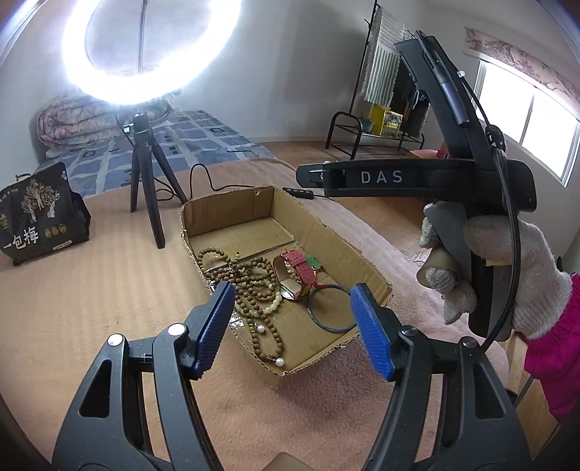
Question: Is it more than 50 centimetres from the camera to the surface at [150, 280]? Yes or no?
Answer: no

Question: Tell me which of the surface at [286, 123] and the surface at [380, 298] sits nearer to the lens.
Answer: The surface at [380, 298], by the look of it.

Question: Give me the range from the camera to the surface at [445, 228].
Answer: About 10.8 centimetres from the camera.

